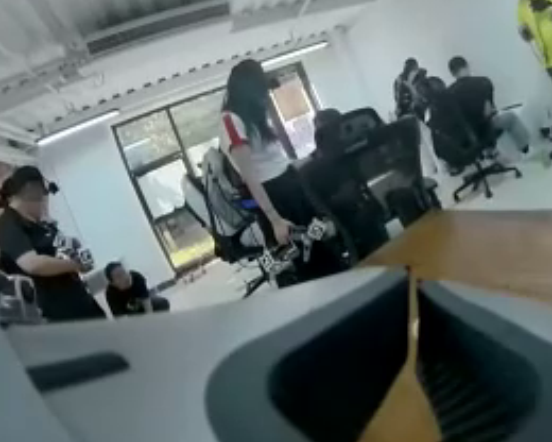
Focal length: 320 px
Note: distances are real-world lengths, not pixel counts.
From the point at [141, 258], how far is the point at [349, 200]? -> Around 4884 millimeters, point to point.
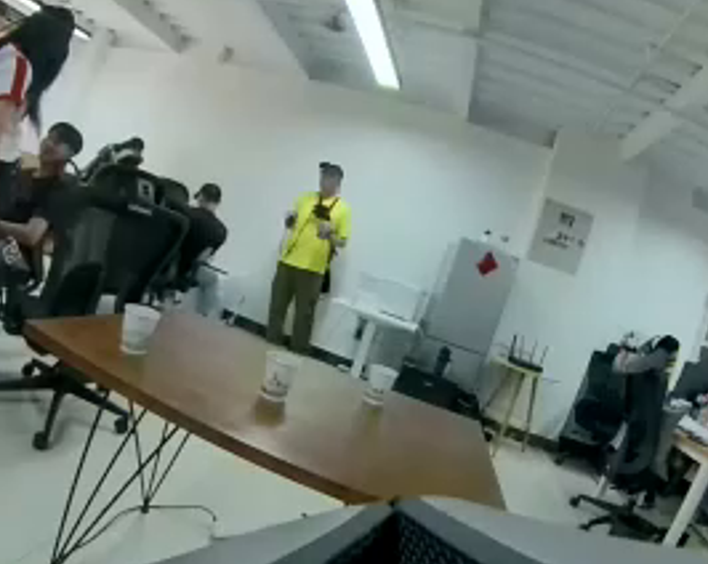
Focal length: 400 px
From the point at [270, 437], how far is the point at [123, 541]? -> Around 918 millimeters, point to point.
